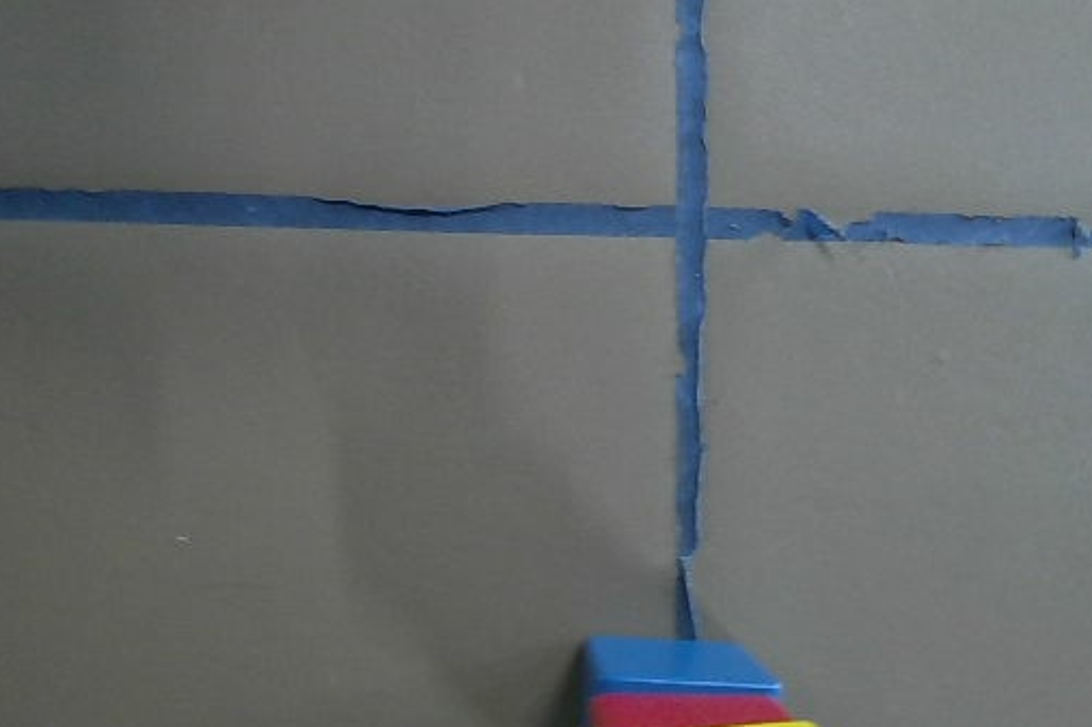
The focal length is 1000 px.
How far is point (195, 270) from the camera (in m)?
0.307
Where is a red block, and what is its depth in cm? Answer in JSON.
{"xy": [618, 712], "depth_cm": 25.1}
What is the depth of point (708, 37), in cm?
31.6
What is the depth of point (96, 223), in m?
0.305
